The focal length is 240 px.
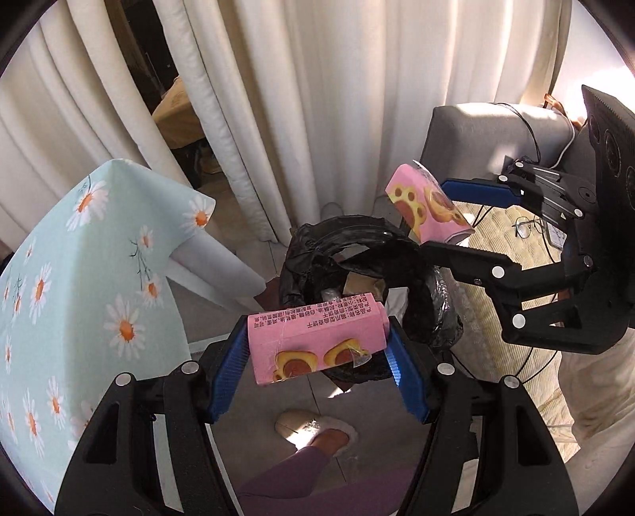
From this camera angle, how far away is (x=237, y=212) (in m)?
1.088

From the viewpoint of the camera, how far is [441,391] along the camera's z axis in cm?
6.5

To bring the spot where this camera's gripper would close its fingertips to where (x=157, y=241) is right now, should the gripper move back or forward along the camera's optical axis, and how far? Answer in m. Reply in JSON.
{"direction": "forward", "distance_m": 0.147}

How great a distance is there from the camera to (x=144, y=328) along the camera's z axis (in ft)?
0.602

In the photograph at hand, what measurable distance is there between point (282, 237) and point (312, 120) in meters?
0.446

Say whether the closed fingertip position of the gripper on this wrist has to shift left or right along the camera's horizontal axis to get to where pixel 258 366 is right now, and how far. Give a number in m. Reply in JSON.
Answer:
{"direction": "left", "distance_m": 0.025}

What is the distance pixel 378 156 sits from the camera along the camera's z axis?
2.474 ft

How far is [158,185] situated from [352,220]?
12.31 inches

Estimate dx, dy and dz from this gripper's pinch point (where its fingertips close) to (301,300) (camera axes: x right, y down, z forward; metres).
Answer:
(-0.021, 0.025, 0.217)

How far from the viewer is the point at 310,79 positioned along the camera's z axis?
0.527 metres

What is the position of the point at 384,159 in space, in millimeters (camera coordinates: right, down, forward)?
(256, -375, 846)

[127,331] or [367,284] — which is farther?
[367,284]

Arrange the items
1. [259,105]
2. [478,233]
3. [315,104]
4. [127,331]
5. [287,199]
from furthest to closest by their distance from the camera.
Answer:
1. [287,199]
2. [315,104]
3. [259,105]
4. [478,233]
5. [127,331]

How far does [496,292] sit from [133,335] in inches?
10.50

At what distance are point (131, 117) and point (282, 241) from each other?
0.694 m

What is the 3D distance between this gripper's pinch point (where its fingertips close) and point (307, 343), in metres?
0.030

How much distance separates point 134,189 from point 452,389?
0.316m

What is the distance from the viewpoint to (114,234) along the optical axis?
169 mm

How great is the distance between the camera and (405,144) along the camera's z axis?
772 millimetres

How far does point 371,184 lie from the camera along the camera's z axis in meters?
0.858

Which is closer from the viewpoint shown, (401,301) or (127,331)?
(127,331)

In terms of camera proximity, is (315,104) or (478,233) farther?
(315,104)

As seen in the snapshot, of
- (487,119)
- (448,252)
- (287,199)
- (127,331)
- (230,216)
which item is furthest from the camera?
(230,216)

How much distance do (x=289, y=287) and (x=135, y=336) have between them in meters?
0.220

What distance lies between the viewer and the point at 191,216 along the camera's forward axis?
0.319 meters

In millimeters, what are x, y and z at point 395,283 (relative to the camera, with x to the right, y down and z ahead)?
(153, 47, 457)

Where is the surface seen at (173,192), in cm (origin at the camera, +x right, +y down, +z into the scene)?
(-19.2, -8.8, 27.9)
